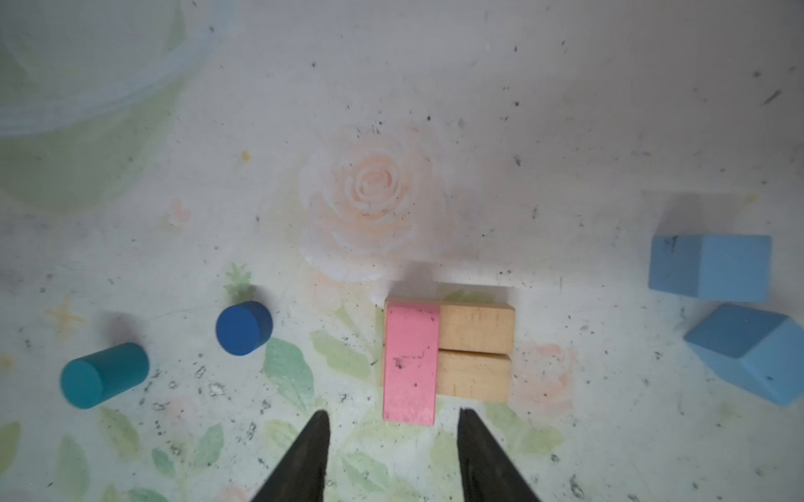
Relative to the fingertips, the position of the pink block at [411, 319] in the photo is higher.
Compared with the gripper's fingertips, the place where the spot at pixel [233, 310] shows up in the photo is higher.
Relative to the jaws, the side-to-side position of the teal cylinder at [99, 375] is 18 cm left.
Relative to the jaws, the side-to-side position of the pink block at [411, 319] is 1 cm right.
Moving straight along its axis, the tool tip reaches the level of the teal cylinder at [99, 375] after 7 cm.
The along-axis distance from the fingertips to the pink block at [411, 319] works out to 6 cm.
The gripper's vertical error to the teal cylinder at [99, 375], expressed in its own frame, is 5 cm down.
